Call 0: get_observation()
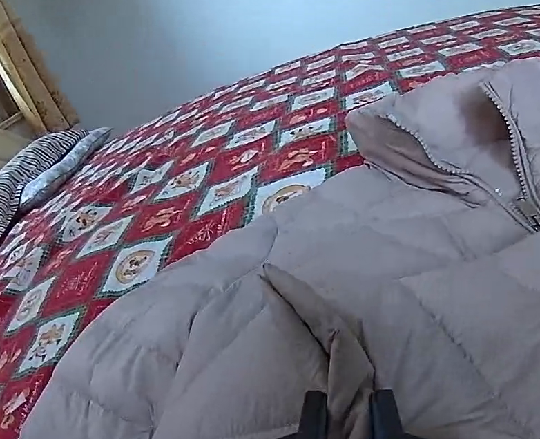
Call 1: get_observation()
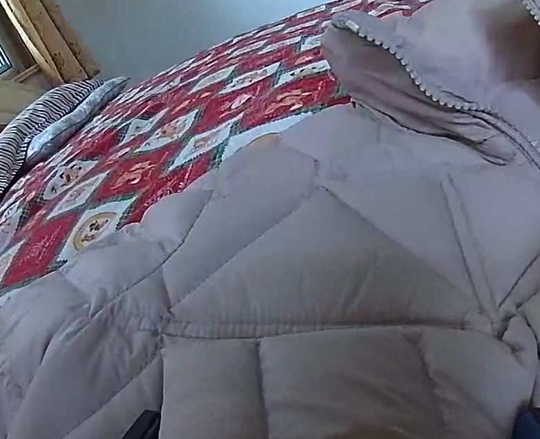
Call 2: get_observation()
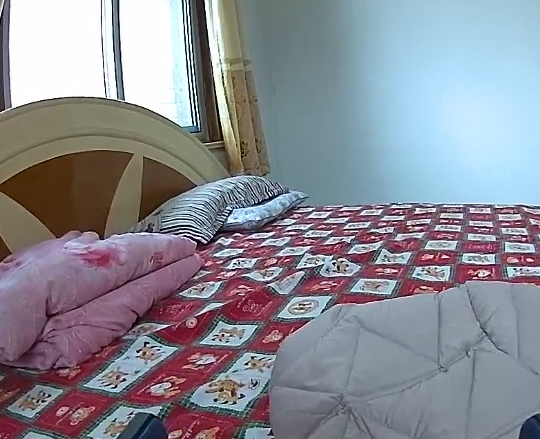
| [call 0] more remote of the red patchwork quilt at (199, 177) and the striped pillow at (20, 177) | the striped pillow |
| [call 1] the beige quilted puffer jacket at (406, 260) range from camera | 5 inches |
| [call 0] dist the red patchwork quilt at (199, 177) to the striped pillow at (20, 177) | 36 inches |
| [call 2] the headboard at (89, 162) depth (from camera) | 53 inches |
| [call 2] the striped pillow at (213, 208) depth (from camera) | 57 inches |
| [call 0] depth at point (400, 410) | 5 inches |
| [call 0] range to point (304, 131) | 23 inches |
